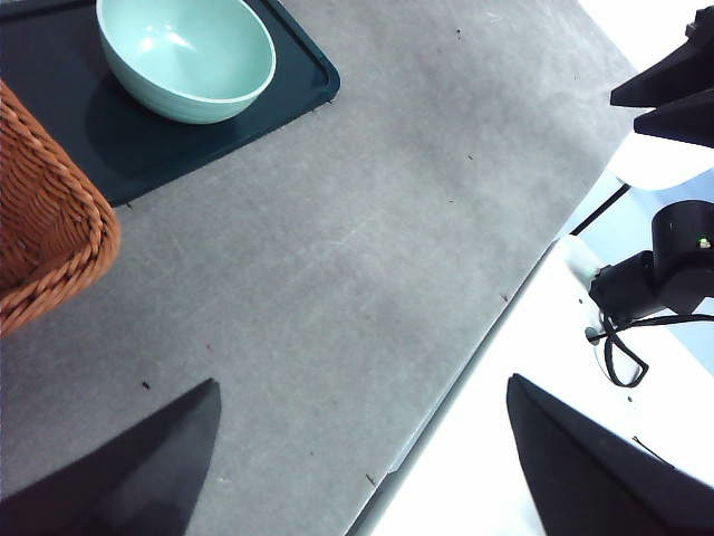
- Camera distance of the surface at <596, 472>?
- 0.082 metres
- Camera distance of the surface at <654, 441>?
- 0.497 metres
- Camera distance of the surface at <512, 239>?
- 0.525 metres
